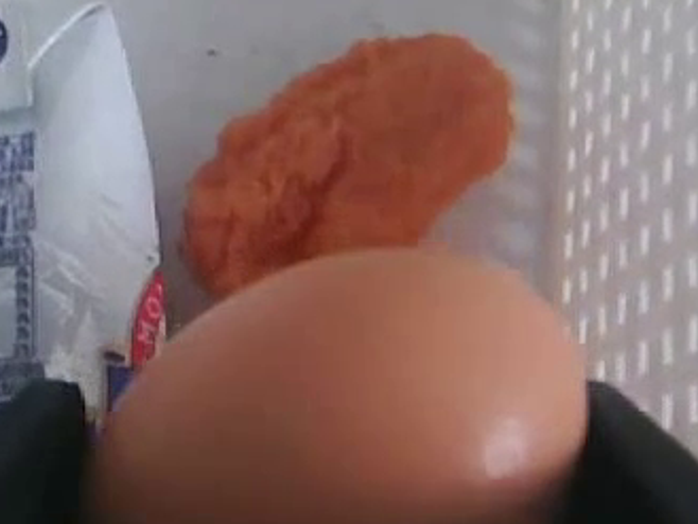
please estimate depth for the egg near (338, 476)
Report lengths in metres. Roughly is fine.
0.09
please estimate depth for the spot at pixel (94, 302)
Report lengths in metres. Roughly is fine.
0.14
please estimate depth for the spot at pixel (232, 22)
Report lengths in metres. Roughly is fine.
0.21
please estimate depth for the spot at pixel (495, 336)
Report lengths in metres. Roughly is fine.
0.10
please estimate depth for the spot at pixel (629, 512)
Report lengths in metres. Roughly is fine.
0.10
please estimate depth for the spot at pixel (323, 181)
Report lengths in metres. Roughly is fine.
0.18
